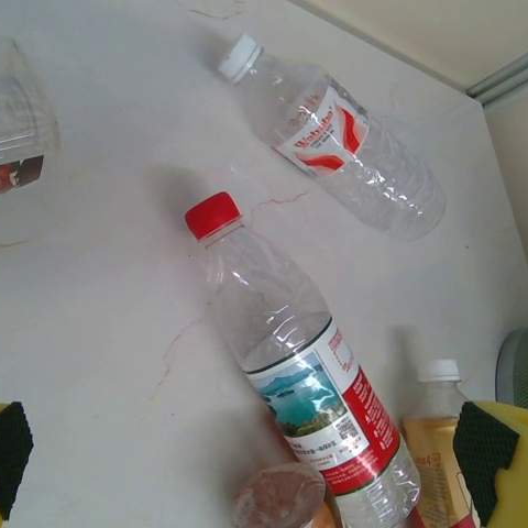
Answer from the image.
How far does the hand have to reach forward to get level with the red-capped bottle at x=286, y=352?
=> about 12.9 centimetres
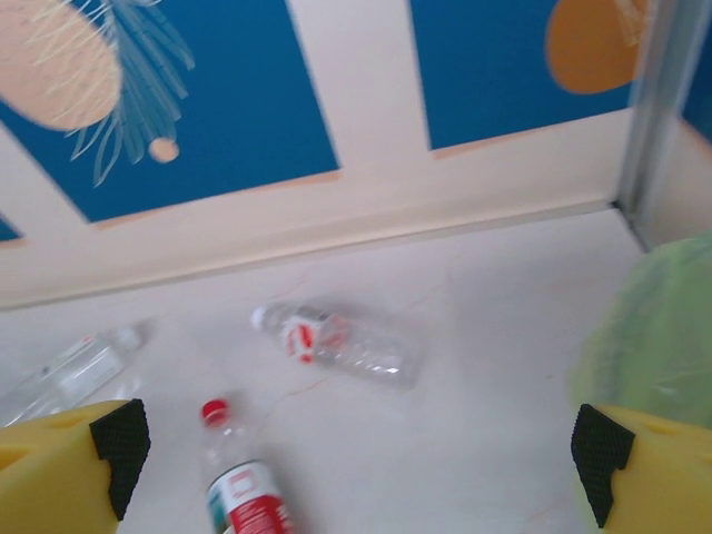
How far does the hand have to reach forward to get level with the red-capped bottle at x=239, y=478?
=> about 20.6 centimetres
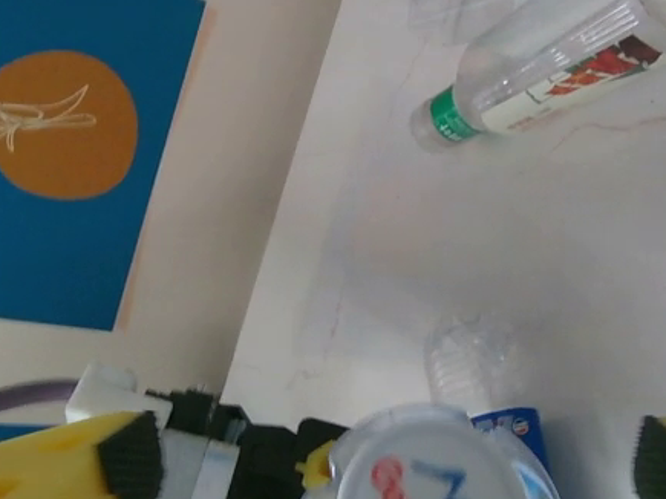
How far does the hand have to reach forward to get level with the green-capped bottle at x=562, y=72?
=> about 26.4 centimetres
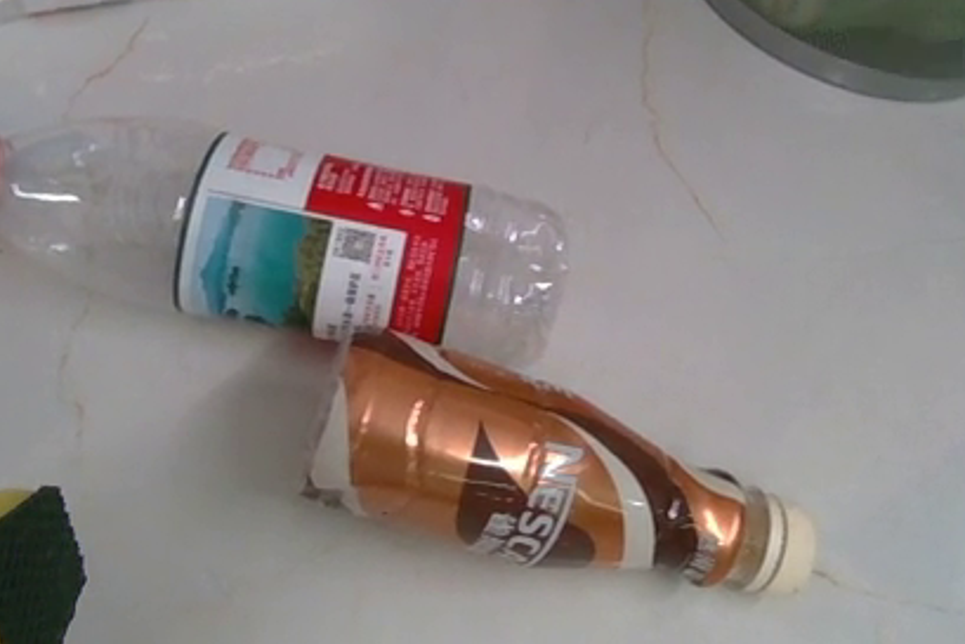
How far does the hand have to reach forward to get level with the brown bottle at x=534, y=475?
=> about 13.4 centimetres
